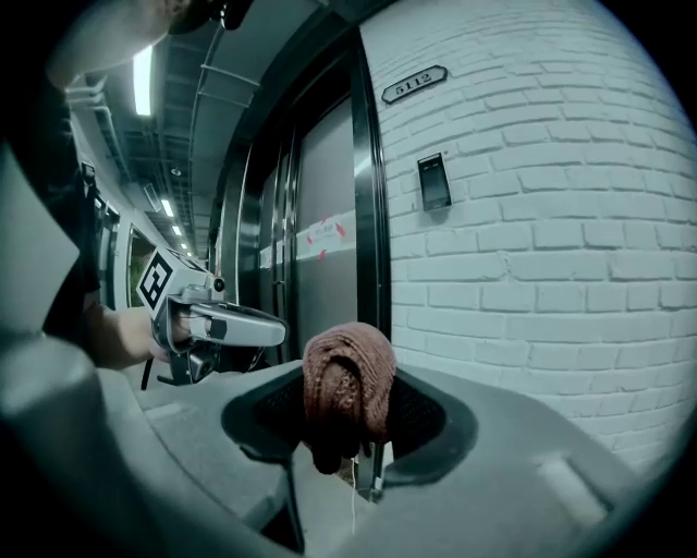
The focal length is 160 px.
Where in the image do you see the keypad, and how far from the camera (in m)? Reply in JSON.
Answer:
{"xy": [433, 183], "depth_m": 0.354}

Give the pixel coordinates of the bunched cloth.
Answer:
(345, 381)

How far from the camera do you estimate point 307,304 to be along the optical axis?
3.610 ft

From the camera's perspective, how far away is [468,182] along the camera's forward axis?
317 millimetres

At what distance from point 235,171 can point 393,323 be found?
2.708 metres

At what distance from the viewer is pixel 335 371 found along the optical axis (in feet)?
0.212

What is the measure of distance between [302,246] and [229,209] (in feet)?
5.122

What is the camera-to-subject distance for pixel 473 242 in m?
0.325

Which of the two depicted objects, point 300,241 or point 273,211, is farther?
point 273,211

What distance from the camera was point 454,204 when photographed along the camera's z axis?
0.347 metres

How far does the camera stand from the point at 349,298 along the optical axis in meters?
0.825

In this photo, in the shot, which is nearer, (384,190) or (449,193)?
(449,193)

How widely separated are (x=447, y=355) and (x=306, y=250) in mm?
1004

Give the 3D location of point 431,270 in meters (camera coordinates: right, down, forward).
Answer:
(0.208, -0.020, 0.394)

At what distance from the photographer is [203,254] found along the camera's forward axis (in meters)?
4.812

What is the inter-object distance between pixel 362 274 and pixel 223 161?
3027 millimetres

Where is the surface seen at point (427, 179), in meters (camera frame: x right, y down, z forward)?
(0.199, -0.256, 0.364)

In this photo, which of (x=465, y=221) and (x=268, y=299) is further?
(x=268, y=299)

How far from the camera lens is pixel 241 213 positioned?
179.6 cm
